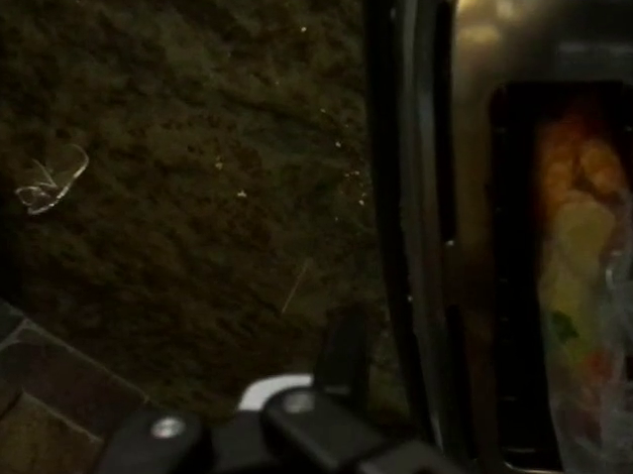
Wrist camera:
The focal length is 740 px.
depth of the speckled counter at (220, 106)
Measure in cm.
40.7 cm.

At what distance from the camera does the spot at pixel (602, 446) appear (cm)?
17.0 cm.

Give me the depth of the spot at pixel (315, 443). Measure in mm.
106 mm.

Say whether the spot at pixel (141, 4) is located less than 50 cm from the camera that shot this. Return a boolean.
True

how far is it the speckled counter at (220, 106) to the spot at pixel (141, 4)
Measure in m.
0.061 m.

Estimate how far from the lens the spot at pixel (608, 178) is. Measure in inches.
6.9 in.

